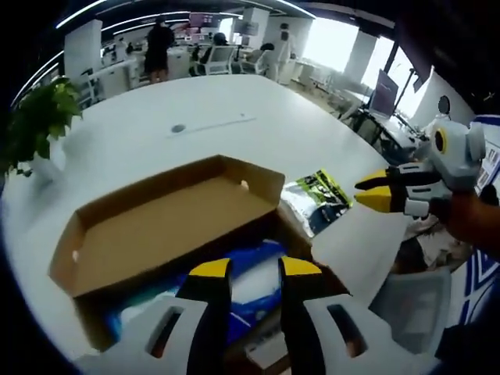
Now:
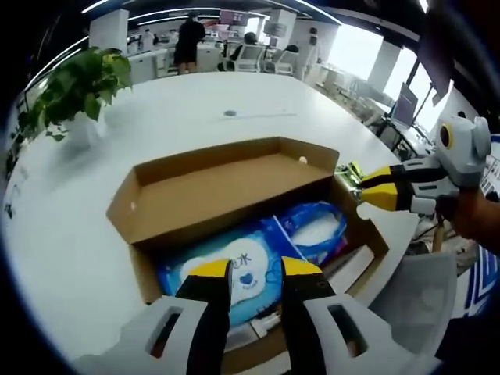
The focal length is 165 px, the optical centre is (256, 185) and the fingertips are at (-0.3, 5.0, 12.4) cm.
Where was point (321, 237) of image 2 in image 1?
[257, 292]
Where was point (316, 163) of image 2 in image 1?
[257, 191]
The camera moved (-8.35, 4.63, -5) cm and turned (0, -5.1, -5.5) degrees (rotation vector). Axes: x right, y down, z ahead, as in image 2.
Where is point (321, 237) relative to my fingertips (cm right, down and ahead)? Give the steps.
Match in image 1: (257, 292)
Lens distortion: too large to triangulate
Estimated depth ≈ 21.7 cm
Right of the camera ≈ 9.4 cm
Down from the camera ≈ 7.4 cm
Offset = (right, down, depth) − fingertips = (9.4, 7.4, 21.7) − (-0.3, 5.0, 12.4) = (9.7, 2.4, 9.3) cm
Would closing now pinch that exact spot? no
